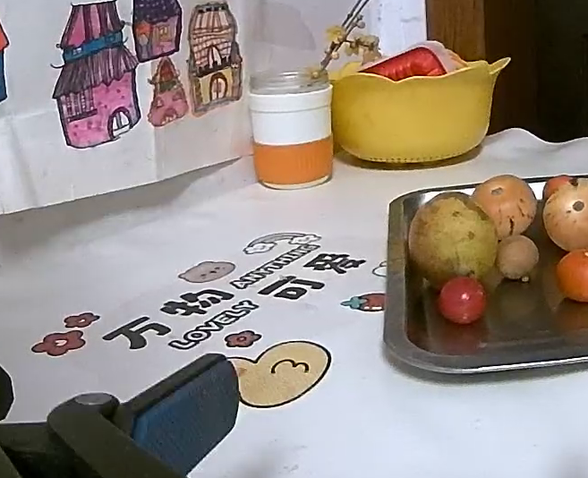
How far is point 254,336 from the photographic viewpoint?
14.11 inches

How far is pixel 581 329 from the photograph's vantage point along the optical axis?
12.32 inches

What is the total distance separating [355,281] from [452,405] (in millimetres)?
158

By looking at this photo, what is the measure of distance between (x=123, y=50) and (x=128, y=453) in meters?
0.499

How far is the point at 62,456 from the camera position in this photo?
0.084m

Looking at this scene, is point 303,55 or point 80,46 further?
point 303,55

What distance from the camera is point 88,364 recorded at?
1.111 feet

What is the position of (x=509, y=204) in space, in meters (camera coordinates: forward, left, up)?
(0.440, -0.147, 0.023)

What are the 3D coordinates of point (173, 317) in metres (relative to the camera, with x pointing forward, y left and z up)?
(0.390, 0.072, -0.046)

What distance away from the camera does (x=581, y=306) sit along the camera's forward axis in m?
0.341

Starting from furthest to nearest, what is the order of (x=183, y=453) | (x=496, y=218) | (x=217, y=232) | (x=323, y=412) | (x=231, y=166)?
(x=231, y=166) → (x=217, y=232) → (x=496, y=218) → (x=323, y=412) → (x=183, y=453)

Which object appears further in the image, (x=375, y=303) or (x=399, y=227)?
(x=399, y=227)

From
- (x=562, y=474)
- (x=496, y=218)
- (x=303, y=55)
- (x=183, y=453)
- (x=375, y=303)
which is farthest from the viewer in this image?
(x=303, y=55)

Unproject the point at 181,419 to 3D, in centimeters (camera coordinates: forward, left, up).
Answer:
(11.5, 2.1, -3.2)

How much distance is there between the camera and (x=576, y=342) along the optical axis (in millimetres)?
275

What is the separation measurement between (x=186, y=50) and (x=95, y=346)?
324mm

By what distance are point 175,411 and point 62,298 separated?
1.129 feet

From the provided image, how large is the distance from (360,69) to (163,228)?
31.7 cm

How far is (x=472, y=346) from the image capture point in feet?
1.016

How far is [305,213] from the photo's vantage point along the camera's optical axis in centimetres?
57.9

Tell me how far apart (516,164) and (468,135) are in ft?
0.195

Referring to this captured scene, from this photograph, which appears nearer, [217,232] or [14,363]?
[14,363]

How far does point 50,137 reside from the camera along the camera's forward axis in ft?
1.629
